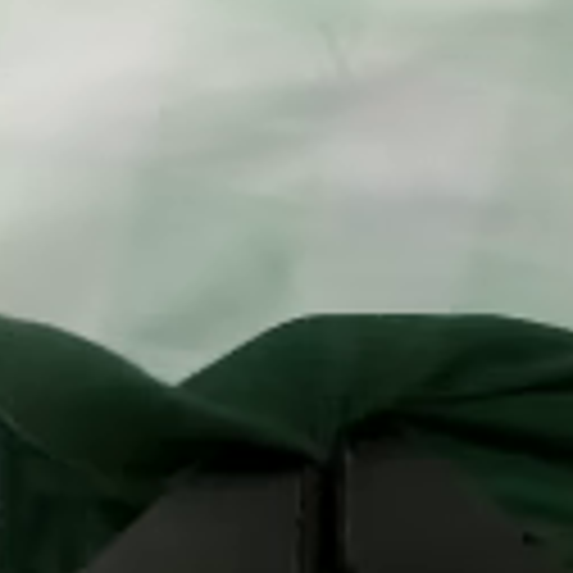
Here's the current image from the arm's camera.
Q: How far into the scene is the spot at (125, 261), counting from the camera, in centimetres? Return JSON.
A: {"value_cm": 24.9}
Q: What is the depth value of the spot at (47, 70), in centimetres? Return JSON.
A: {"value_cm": 24.2}
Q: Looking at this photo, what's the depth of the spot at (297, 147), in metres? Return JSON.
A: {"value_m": 0.247}
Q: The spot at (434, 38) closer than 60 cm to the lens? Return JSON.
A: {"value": true}
